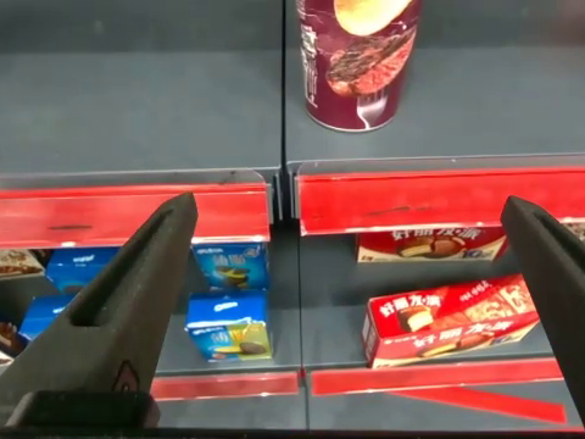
the point at 357,70 / the point at 384,379 distance (cm) = 46
nearer to lens (the point at 384,379 / the point at 357,70) = point at 357,70
distance the point at 507,366 to the point at 533,22 (cm) = 44
